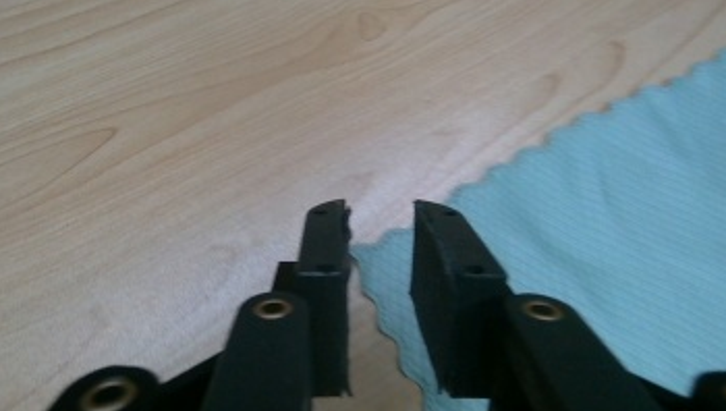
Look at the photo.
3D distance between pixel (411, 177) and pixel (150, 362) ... 9.8 centimetres
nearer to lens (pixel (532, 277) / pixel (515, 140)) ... Pixel (532, 277)
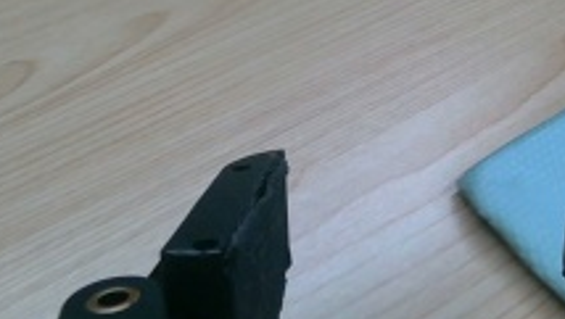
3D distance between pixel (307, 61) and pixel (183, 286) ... 16.0 centimetres
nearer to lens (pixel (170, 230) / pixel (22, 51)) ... Pixel (170, 230)
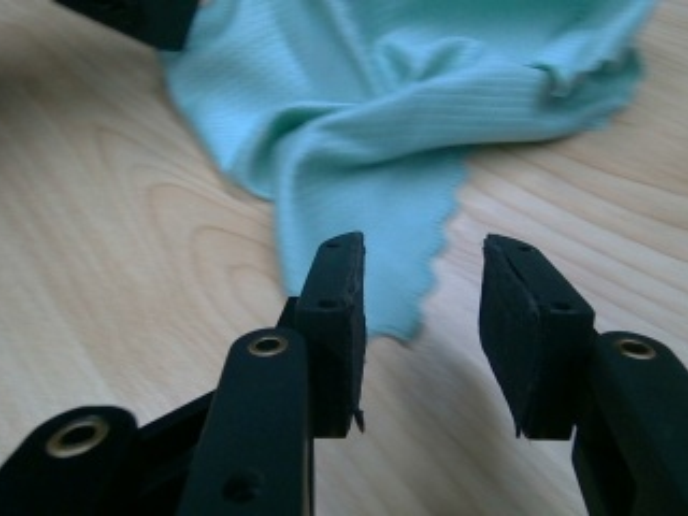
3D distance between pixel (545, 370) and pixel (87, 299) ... 13.7 centimetres
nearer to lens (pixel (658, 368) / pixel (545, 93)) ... Pixel (658, 368)
